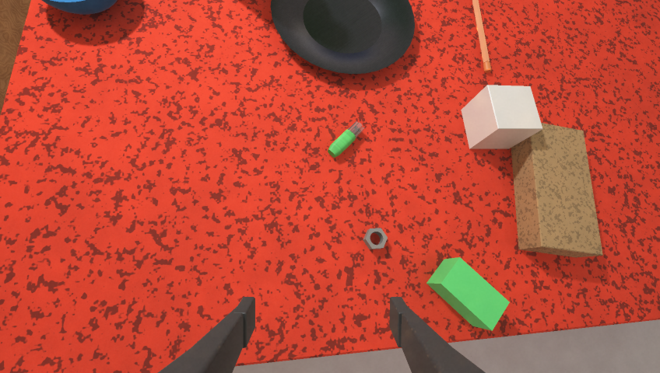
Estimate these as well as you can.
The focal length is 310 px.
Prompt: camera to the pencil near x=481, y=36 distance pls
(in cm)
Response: 39.5 centimetres

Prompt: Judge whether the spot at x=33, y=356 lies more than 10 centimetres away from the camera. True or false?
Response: true

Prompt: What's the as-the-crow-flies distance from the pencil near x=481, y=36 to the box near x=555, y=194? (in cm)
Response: 22.1 centimetres

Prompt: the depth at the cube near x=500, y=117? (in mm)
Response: 307 millimetres

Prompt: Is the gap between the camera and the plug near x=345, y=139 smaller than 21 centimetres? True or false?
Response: false

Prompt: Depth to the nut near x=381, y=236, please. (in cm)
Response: 29.8 centimetres

